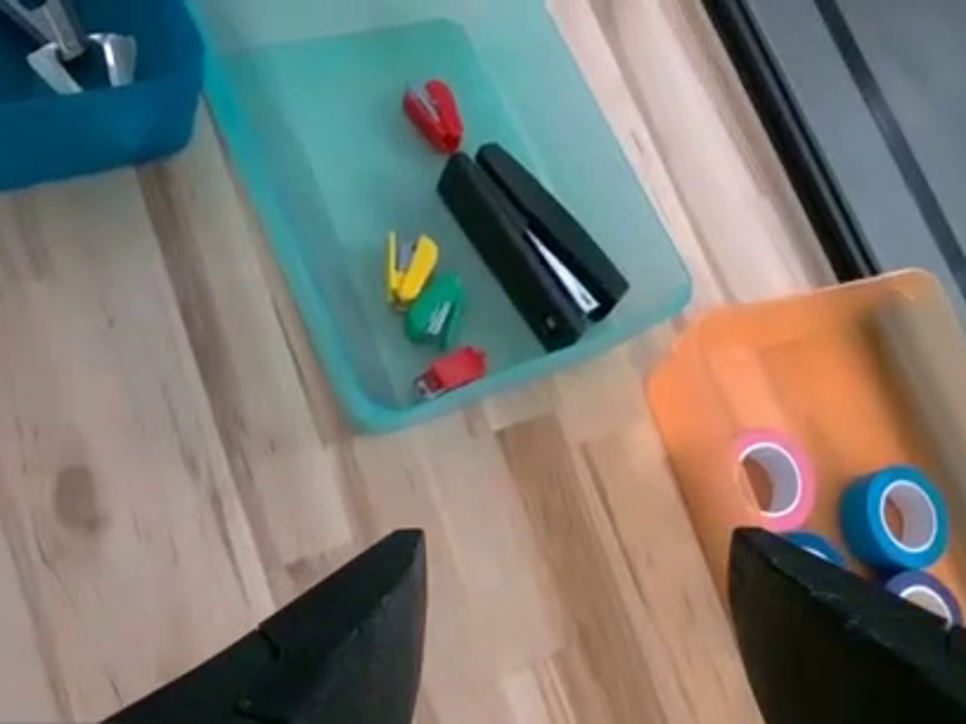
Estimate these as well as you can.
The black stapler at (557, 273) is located 33.4 cm from the end effector's fingertips.
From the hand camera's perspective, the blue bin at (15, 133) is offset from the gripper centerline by 6.0 cm up.
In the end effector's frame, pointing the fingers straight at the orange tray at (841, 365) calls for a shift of 20.4 cm to the right and 8.2 cm down.
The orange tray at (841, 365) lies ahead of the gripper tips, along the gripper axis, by 38.8 cm.
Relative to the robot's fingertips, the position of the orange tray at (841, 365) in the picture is higher.
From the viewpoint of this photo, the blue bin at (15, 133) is 33.1 cm away.
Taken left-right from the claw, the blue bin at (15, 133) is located 22.8 cm to the left.
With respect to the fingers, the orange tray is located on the right.
